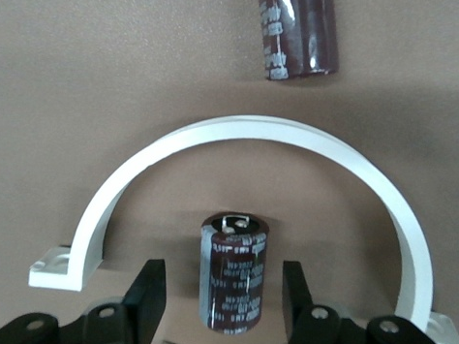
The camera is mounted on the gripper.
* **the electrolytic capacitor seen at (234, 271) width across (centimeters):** 2.8
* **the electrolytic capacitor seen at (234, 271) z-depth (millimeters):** 159
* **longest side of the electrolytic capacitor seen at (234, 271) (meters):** 0.053
